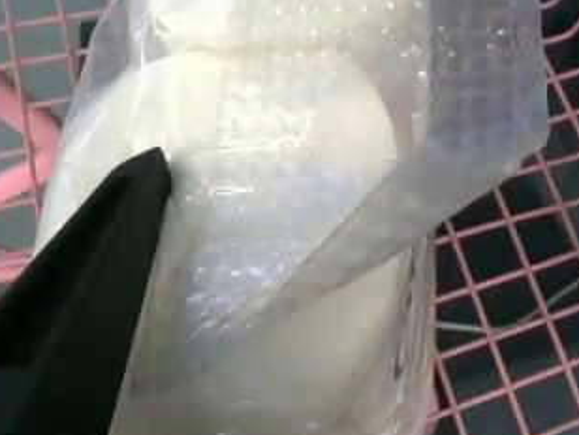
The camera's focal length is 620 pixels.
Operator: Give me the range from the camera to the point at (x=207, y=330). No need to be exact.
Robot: 13 cm
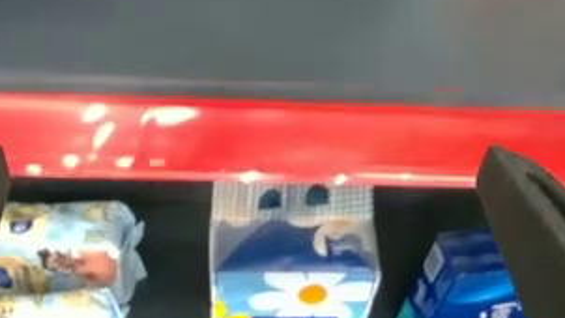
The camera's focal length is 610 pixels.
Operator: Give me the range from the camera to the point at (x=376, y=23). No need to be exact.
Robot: 35 cm
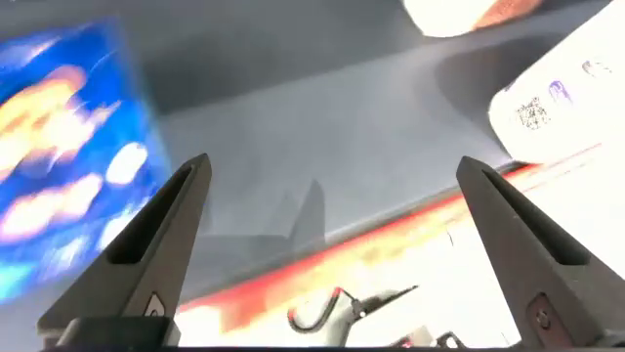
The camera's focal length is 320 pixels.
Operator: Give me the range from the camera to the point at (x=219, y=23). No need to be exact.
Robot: 30 cm
